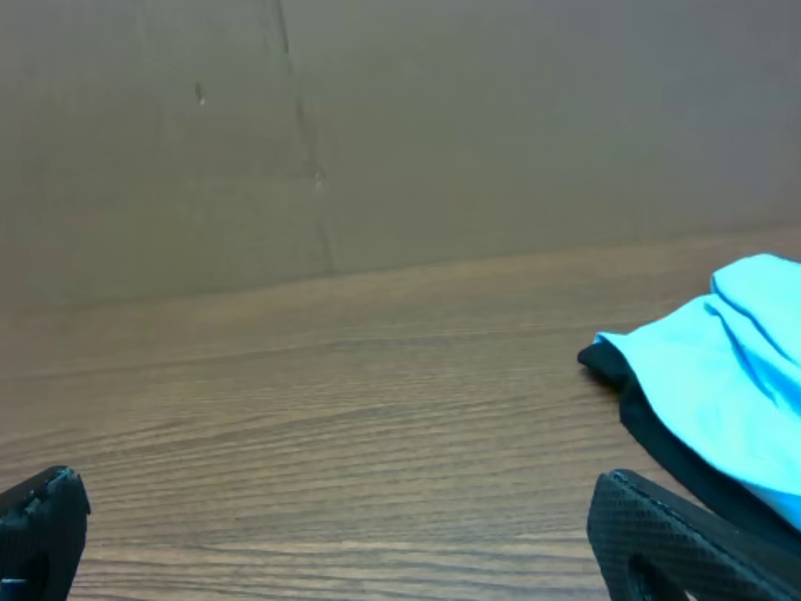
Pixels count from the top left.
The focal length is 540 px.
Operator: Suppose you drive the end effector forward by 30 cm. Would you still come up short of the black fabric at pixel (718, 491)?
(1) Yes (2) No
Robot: 2
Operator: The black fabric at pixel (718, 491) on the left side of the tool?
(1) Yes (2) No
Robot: 2
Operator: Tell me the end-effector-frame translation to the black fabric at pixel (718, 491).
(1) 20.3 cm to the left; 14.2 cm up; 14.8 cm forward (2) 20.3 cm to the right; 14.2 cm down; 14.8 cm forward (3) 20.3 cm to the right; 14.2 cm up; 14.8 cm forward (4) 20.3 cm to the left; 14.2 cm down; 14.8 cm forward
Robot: 2
